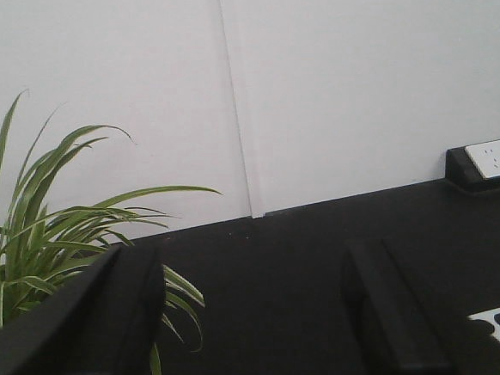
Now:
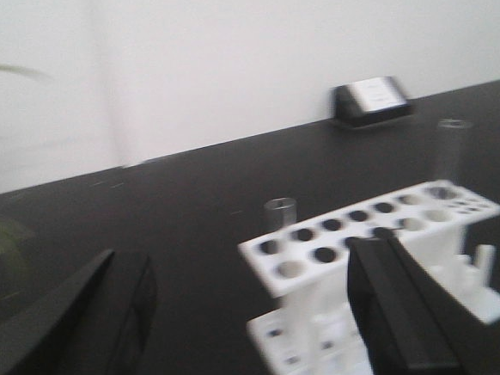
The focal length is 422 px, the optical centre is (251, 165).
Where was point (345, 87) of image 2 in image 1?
[460, 150]
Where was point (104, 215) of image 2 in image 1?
[239, 267]
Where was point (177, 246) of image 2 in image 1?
[305, 309]
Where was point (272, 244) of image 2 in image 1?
hidden
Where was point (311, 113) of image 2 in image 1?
[425, 173]
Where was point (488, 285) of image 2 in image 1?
out of view
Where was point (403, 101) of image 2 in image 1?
out of view
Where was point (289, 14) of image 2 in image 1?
[407, 84]
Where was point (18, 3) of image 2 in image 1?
[180, 87]
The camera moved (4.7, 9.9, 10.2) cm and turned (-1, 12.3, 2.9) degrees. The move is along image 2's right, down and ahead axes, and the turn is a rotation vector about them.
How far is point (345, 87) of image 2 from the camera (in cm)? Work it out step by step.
In image 1: (460, 150)
Lens distortion: small
Corrected for the turn = (460, 150) rotated by (1, -12.3, -2.9) degrees = (356, 136)
Disparity in y = 136 − 87 = 49 px
Pixels from centre = 136 − 165 = -29 px
Depth = (focal length × move down − pixels from centre × move ahead) / disparity = (422 × 9.9 − (-29) × 10.2) / 49 = (4177.8 − (-295.8)) / 49 = 4473.6 / 49 = 91.3 cm
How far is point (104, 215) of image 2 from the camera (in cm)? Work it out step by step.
In image 1: (239, 267)
Lens distortion: small
Corrected for the turn = (239, 267) rotated by (1, -12.3, -2.9) degrees = (152, 265)
Disparity in y = 265 − 215 = 50 px
Pixels from centre = 265 − 165 = 100 px
Depth = (focal length × move down − pixels from centre × move ahead) / disparity = (422 × 9.9 − 100 × 10.2) / 50 = (4177.8 − 1020) / 50 = 3157.8 / 50 = 63.2 cm
